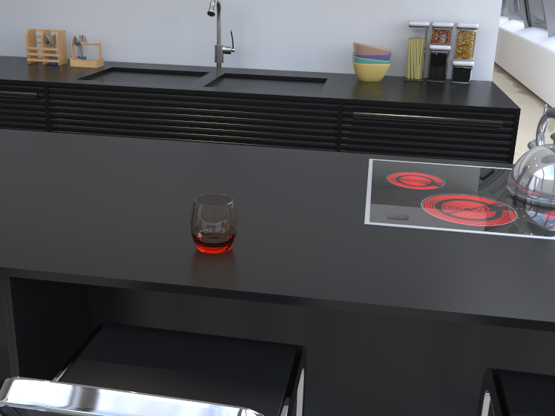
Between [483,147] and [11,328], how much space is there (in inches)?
90.1

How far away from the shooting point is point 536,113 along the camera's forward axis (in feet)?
23.6

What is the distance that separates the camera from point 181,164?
1.91 metres

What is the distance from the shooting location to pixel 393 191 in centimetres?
173

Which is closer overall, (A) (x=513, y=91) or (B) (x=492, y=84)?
(B) (x=492, y=84)

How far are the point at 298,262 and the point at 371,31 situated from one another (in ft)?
8.68

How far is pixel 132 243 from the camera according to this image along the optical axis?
136cm

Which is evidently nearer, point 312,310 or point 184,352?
point 184,352

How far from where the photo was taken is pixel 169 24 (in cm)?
381

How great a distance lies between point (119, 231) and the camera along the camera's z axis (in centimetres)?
142

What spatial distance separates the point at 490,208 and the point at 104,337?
0.96m

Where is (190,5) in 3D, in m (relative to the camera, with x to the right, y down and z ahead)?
(-0.50, -1.17, 3.76)

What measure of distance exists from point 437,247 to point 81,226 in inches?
30.2

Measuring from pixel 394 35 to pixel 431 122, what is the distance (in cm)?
88

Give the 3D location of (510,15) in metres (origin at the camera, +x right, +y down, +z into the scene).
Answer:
(4.04, -3.34, 11.34)

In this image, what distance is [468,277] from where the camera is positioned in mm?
1255

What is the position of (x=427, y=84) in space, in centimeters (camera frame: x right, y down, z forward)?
(79, -66, 346)

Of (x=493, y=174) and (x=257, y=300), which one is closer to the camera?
(x=257, y=300)

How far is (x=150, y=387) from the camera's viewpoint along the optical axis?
3.58ft

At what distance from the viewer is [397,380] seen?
156cm

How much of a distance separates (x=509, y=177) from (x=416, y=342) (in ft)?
1.82

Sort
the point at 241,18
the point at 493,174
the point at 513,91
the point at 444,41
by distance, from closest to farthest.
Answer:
1. the point at 493,174
2. the point at 444,41
3. the point at 241,18
4. the point at 513,91

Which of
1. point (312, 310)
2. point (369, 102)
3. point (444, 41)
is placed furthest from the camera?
point (444, 41)
